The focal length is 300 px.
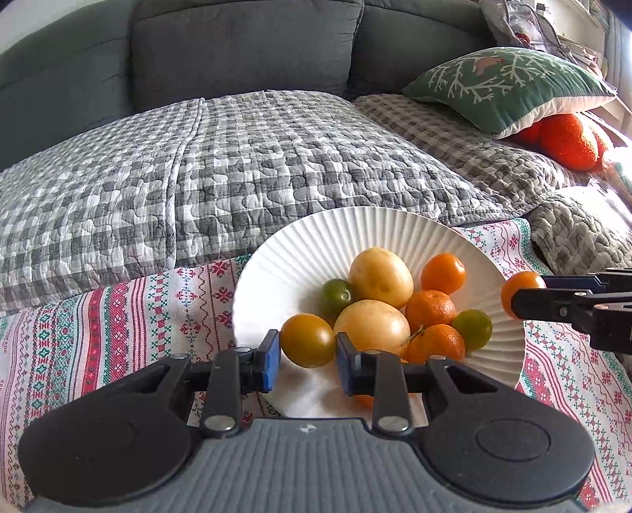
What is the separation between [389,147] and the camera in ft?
1.12

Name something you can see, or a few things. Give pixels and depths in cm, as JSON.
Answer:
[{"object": "ribbed white plate", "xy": [356, 228], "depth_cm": 25.4}, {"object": "yellow-green tomato", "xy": [307, 339], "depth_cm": 14.3}]

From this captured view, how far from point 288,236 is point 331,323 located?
0.08 metres

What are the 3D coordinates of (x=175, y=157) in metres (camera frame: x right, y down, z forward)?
(-0.144, -0.124, 0.284)

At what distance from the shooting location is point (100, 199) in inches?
9.47

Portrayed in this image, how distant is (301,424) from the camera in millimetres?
62

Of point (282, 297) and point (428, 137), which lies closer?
point (282, 297)

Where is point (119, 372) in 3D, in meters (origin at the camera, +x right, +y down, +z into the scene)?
(-0.142, 0.078, 0.180)

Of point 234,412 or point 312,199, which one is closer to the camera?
point 234,412

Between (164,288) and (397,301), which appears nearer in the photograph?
(397,301)

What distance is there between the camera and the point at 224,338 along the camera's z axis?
0.664 feet

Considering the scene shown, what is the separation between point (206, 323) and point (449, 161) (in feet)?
1.31

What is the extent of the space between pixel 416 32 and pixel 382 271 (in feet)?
2.55

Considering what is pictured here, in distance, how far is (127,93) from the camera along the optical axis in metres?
0.54

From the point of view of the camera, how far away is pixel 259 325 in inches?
7.18

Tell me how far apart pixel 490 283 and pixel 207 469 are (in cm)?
23.4

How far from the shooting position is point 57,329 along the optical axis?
0.20 meters

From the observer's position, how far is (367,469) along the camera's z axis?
4.6cm
